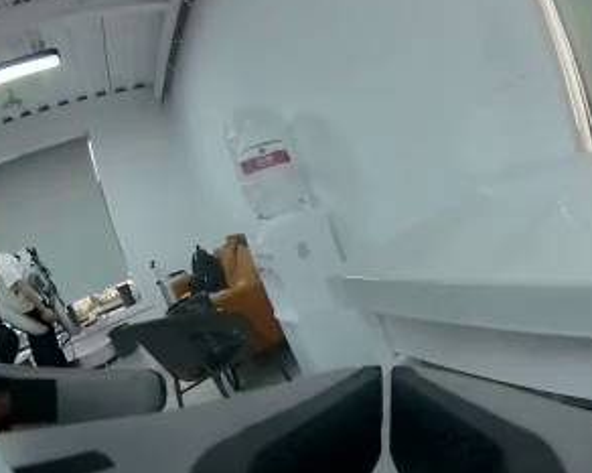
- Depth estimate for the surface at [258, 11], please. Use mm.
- 1321 mm
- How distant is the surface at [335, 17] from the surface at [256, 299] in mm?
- 1456 mm
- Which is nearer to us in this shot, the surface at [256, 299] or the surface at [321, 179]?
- The surface at [321, 179]
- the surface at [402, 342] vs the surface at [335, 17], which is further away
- The surface at [335, 17]
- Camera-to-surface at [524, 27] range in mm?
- 439 mm
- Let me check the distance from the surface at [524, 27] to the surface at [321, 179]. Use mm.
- 954 mm
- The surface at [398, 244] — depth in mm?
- 428 mm
